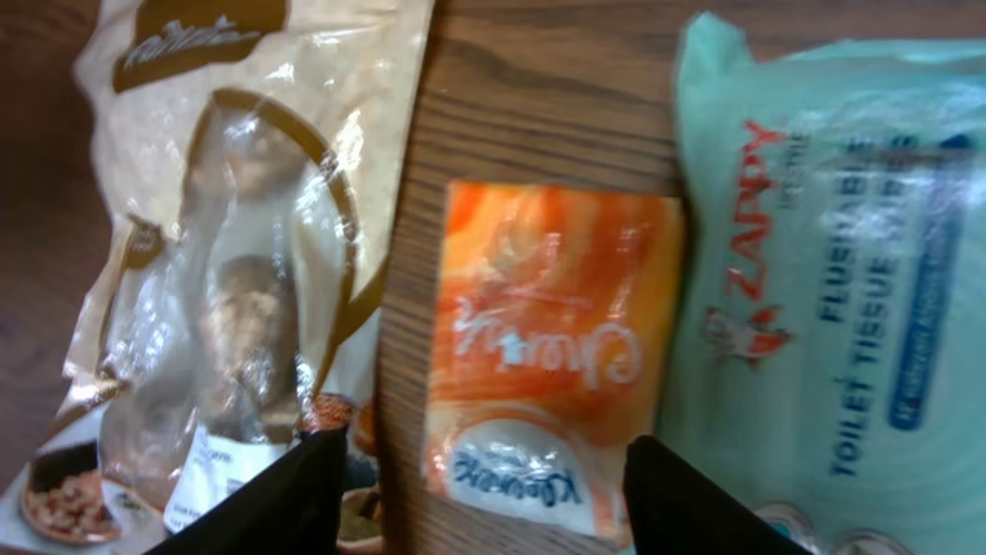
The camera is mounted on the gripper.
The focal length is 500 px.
Horizontally speaking, is the beige PanTree pouch between the packet near <563, 259> and the left edge of the image?
A: yes
B: no
Answer:
A
Going straight to the packet near <563, 259> from the beige PanTree pouch, does the wrist move toward the image's left or right side?
A: right
B: left
Answer:
A
Picture a shutter sliding down over the image from the top. Which gets covered first: the packet near <563, 259> or the beige PanTree pouch?
A: the beige PanTree pouch
B: the packet
Answer:
A
Calling sorted(objects, key=lambda o: o.y) on pixel coordinates with y pointing down, which is last, the beige PanTree pouch or the packet near <563, 259>?
A: the beige PanTree pouch
B: the packet
Answer:
B
